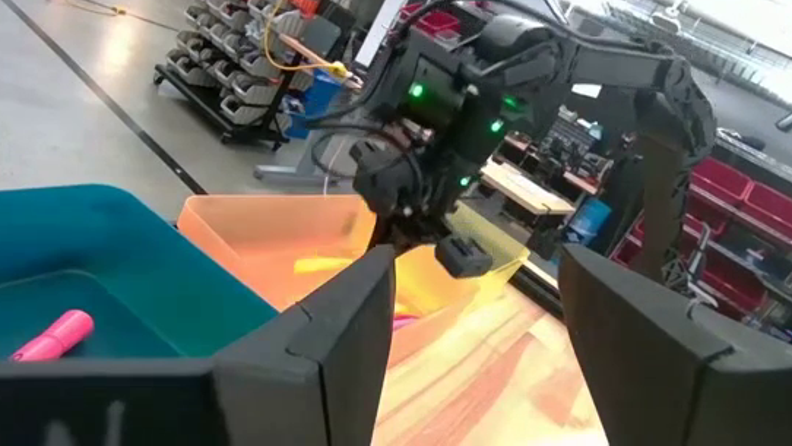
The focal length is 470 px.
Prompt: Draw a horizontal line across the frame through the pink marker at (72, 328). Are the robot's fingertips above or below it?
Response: above

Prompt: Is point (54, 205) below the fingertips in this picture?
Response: no

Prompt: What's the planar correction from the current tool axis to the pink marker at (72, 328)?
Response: 219 millimetres to the left and 111 millimetres down

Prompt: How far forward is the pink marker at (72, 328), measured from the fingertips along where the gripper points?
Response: ~126 millimetres

